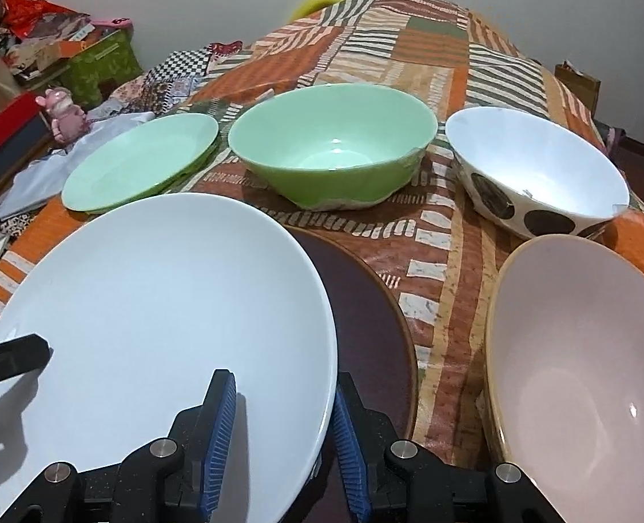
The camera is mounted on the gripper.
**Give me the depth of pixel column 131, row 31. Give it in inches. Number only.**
53.4

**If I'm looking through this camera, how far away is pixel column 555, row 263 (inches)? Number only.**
5.4

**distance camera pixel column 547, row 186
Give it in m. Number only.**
0.246

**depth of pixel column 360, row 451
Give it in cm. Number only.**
7.8

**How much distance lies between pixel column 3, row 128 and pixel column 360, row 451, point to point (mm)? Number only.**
1247

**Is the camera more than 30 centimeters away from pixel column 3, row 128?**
Yes

